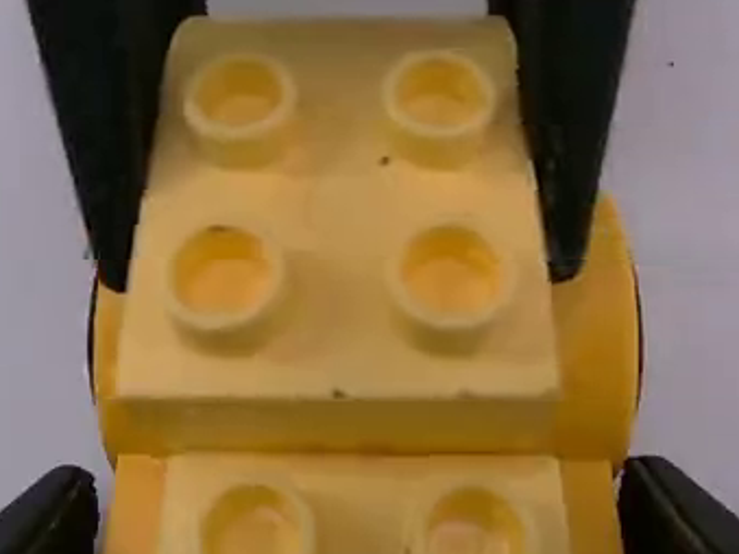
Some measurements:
what in-plane offset gets the end effector aligned with the yellow block at 338,282 in the wrist cam view
[A] left by 0.2 cm, down by 3.8 cm
[B] left by 0.2 cm, up by 3.8 cm
Answer: [B] left by 0.2 cm, up by 3.8 cm
